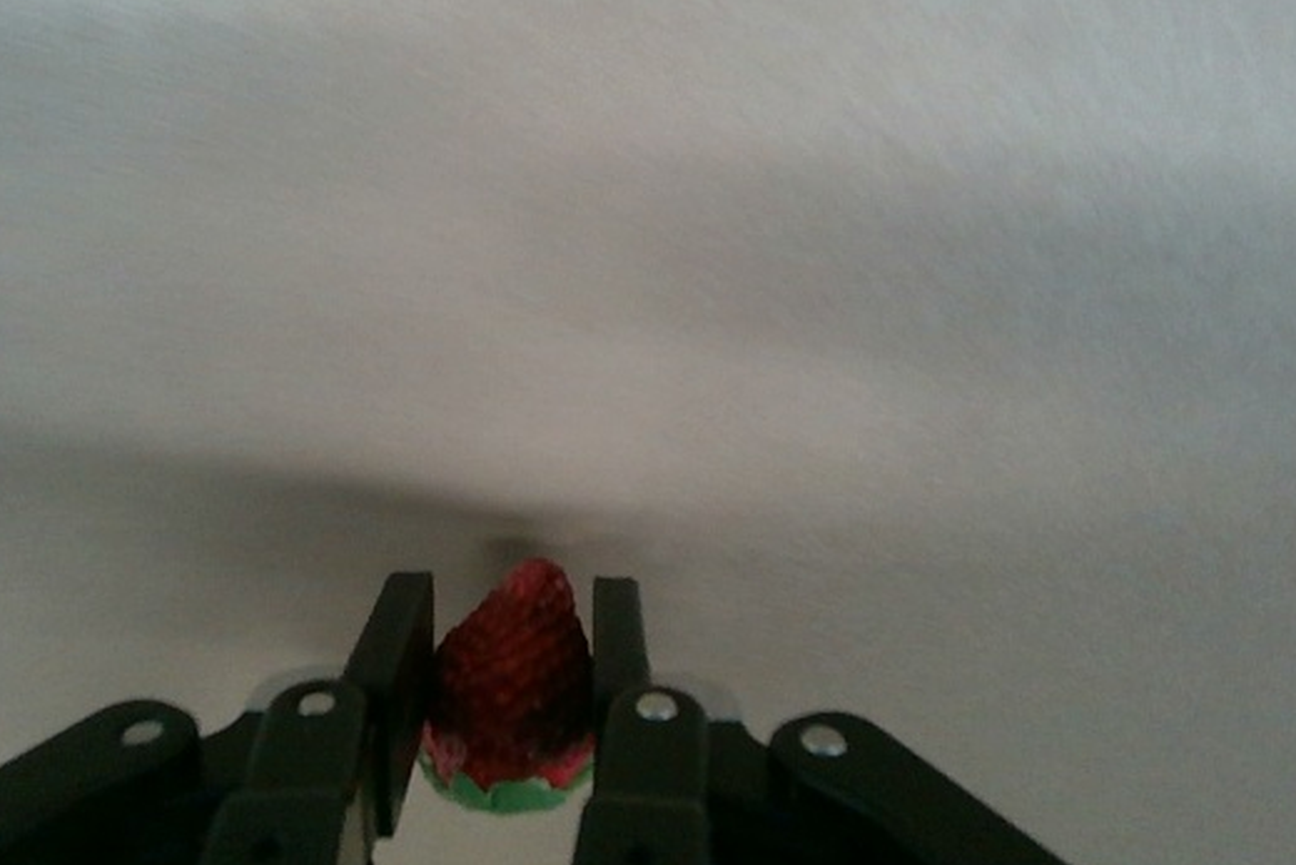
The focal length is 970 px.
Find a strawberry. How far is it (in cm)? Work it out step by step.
Pixel: (509, 706)
Edges: (507, 577), (507, 781)
Span in pixels = 781 - 577 = 204 px
Physical span ≈ 3.0 cm
Depth = focal length * physical span / span in pixels = 970 * 3.0 / 204 = 14.3 cm
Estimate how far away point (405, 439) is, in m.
0.170
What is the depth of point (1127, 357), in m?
0.166
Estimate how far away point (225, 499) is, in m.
0.172
